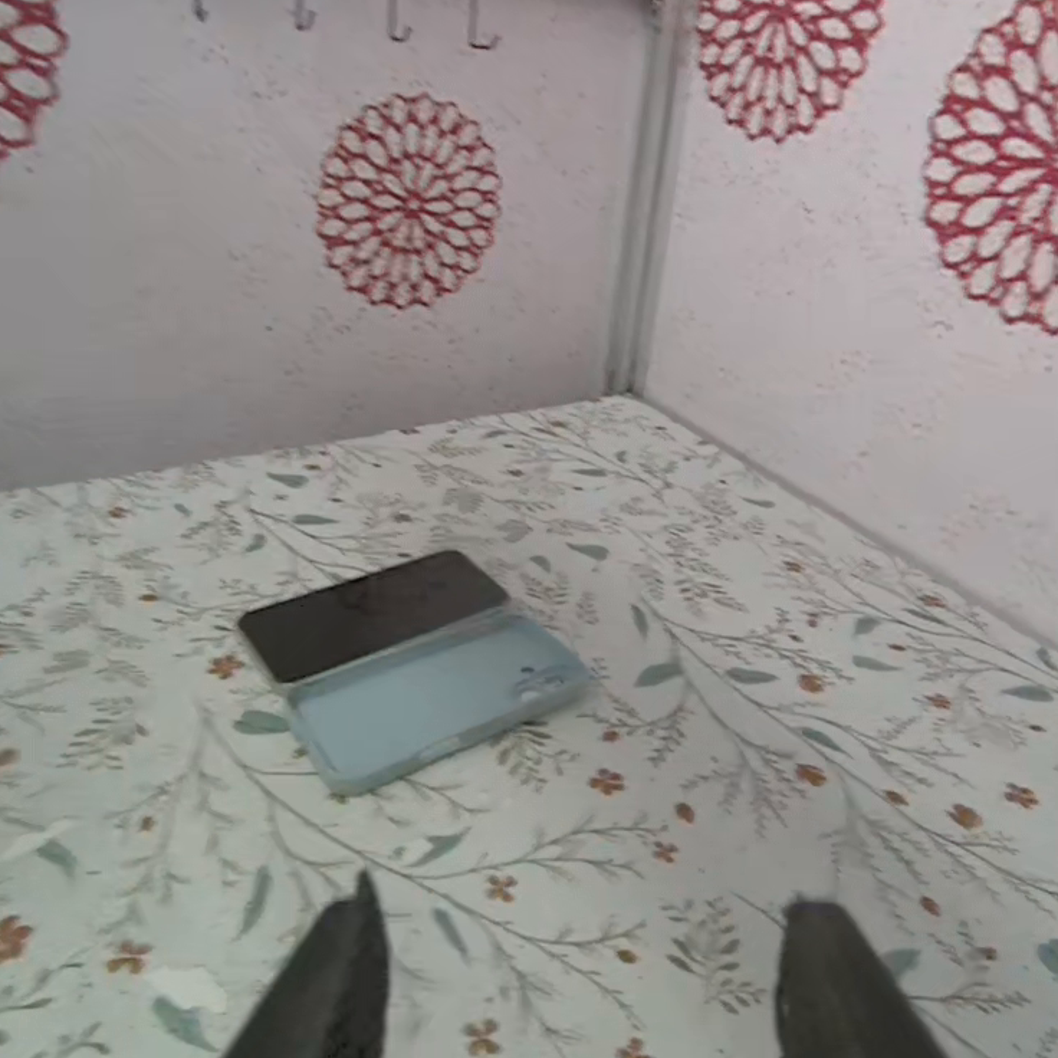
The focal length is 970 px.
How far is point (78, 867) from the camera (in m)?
0.386
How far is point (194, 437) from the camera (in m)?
0.774
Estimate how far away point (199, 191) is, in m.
0.712
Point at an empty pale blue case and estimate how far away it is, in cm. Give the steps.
Pixel: (424, 702)
Edge pixels: (307, 748), (559, 639)
Apparent span = √((559 − 307)² + (748 − 639)²) = 275 px
True span ≈ 15.0 cm
Distance from the camera = focal length × true span ÷ apparent span = 970 × 15.0 ÷ 275 = 52.9 cm
